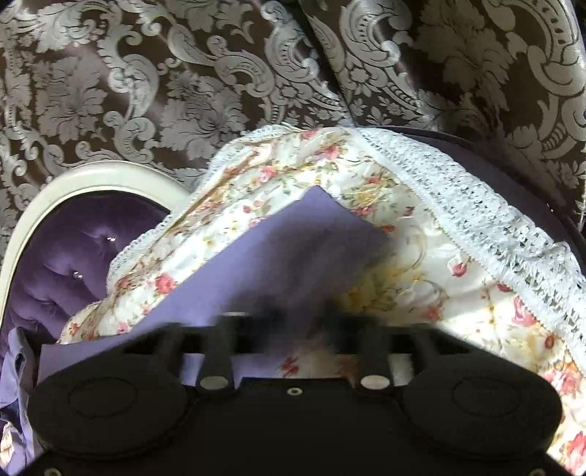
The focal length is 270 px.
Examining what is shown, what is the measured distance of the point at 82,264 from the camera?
31.5 cm

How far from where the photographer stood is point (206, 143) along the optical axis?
13.38 inches

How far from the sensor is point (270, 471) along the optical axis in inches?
1.29

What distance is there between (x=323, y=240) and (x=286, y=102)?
219 millimetres

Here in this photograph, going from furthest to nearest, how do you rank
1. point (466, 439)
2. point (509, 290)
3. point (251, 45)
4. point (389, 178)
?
point (251, 45)
point (389, 178)
point (509, 290)
point (466, 439)

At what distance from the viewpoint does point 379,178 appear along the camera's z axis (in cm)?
14.2

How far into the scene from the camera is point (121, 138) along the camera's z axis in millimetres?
290

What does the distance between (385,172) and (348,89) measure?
14.8 centimetres

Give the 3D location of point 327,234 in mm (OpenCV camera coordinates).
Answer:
(15, -3, 136)

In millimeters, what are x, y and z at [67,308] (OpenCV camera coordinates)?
(-388, 115, 327)

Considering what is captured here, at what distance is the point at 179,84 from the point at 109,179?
0.523 ft

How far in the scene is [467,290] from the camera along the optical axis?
9.6cm

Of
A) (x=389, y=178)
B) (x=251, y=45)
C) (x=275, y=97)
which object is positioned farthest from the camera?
(x=275, y=97)

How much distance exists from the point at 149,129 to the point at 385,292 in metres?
0.341

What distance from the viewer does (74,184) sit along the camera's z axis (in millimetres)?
283

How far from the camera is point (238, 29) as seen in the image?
0.691ft

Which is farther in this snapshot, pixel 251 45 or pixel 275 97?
pixel 275 97

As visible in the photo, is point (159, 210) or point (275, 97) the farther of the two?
point (159, 210)

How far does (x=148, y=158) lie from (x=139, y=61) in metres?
0.139

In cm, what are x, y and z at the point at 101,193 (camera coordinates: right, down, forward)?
(-27.2, -6.6, 30.2)

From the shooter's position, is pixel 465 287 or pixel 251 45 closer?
pixel 465 287

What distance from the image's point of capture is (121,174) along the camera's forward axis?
30.9 centimetres
